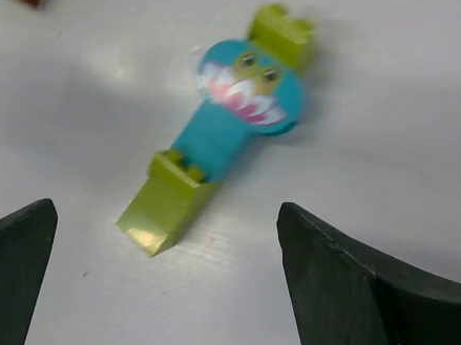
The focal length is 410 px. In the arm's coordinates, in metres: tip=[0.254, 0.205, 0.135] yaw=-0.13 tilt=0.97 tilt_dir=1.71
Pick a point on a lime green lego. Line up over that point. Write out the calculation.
Lime green lego: at (287, 37)
Where the gripper would land: (242, 196)
Offset right in the image ≈ 0.035 m
Offset up in the image ≈ 0.083 m
Image right, in the arm's axes = (cos(yaw), sin(yaw)) = (cos(-0.13), sin(-0.13)) = (0.992, -0.130)
Image up, in the arm's axes = (-sin(yaw), cos(yaw)) = (0.130, 0.992)
Move = offset right · image right + offset up · image up = 0.035 · (0.992, -0.130) + 0.083 · (0.130, 0.992) = (0.046, 0.078) m
Goal = tip + move = (0.254, 0.205) + (0.046, 0.078) = (0.300, 0.283) m
Distance to move = √(0.046² + 0.078²) = 0.091 m
Lined up to begin with (within 0.02 m)? 0.091 ≥ 0.02, so no
